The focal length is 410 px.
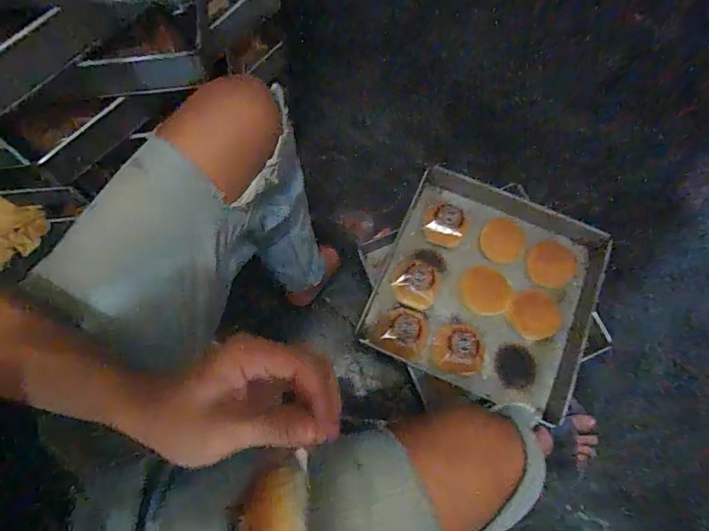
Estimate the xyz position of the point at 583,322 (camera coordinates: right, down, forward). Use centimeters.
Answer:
(46.6, 11.5, 82.5)

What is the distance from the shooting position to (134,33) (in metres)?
0.416

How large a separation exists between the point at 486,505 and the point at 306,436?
0.229 meters

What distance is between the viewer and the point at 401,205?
90.4cm

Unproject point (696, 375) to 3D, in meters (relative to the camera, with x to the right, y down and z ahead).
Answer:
(0.712, 0.229, 0.844)

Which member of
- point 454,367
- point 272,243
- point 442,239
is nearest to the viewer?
point 272,243

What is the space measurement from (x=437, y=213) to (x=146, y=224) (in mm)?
580

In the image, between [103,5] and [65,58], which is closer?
[103,5]

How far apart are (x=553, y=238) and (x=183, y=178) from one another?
0.759 metres

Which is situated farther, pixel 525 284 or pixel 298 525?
pixel 525 284

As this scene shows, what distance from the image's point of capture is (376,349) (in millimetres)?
771

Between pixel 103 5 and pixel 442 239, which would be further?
pixel 442 239

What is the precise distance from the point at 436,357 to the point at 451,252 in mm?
229

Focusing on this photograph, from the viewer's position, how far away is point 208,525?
0.356m

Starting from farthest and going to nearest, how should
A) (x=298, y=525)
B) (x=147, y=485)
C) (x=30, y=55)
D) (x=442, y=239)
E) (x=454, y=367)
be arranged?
(x=442, y=239) > (x=454, y=367) > (x=30, y=55) > (x=147, y=485) > (x=298, y=525)

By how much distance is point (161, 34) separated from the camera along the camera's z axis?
0.417m

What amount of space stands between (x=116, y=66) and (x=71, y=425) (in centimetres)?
37.5

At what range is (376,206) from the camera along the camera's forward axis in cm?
91.3

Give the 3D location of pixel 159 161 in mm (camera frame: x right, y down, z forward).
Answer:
(-213, -113, 443)

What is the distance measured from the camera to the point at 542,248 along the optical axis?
881 mm

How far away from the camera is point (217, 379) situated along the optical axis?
253mm

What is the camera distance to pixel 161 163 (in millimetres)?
444

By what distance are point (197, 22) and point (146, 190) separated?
0.181 m
